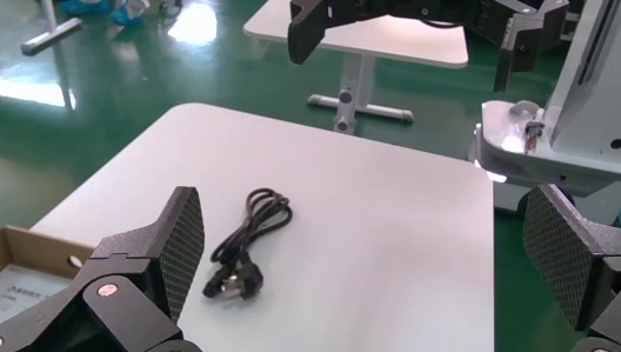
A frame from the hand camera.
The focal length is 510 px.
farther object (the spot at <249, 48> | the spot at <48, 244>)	The spot at <249, 48>.
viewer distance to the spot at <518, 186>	1.94 metres.
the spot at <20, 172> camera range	1.95 metres.
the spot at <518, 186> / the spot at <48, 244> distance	1.74 metres.
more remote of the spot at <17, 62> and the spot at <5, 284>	The spot at <17, 62>.
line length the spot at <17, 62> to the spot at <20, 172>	1.03 metres.
